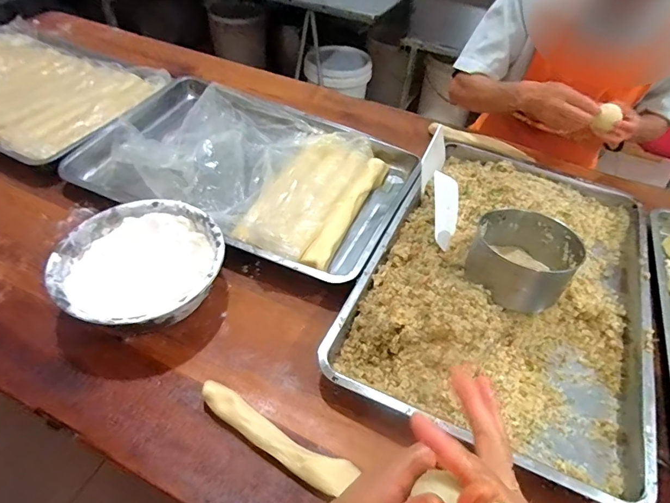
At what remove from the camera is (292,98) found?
1059 mm

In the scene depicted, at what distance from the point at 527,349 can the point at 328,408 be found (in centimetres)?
28.9

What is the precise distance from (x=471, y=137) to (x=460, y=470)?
80.7 cm

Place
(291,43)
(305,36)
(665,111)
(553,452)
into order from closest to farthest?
(553,452)
(665,111)
(305,36)
(291,43)

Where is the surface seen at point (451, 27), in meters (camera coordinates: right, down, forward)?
(0.480, -0.919, 1.754)

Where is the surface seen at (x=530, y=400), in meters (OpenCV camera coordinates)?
(0.249, 0.191, 0.515)

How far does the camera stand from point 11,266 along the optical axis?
66.9 centimetres

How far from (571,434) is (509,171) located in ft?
1.563

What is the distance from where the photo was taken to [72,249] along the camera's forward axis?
595 mm

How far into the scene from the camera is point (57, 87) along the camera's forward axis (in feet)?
3.202

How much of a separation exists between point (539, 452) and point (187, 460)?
1.365 ft

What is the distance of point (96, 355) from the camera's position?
543mm

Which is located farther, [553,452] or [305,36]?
[305,36]

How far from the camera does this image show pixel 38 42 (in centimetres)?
114.3

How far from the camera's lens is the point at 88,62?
1090 millimetres

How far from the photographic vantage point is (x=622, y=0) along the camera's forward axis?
806 mm

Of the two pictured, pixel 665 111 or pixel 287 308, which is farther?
pixel 665 111

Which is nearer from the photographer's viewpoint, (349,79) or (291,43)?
(349,79)

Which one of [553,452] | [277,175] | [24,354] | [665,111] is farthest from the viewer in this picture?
[665,111]

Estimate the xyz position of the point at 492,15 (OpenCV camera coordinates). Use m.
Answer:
(0.323, -0.483, 0.877)

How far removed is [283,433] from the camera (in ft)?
1.550

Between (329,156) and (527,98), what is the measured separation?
14.87 inches

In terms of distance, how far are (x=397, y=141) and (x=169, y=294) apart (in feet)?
2.181
